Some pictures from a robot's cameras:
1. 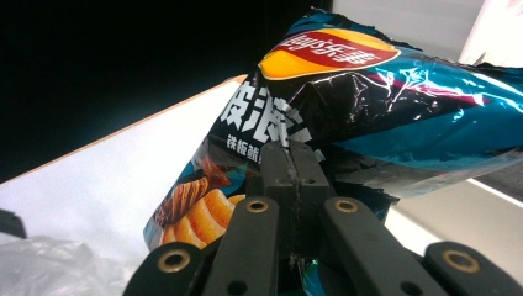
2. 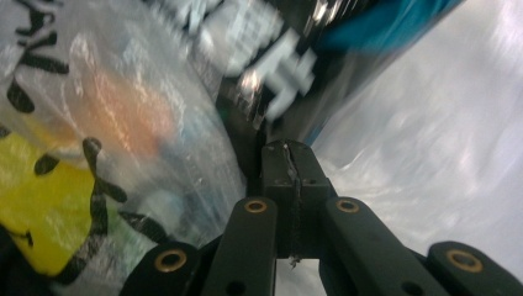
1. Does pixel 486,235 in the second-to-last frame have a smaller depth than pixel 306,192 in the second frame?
no
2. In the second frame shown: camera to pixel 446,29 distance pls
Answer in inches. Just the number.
7.7
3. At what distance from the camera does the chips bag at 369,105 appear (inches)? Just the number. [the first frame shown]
4.1
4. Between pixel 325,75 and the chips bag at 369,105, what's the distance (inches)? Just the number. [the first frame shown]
0.9
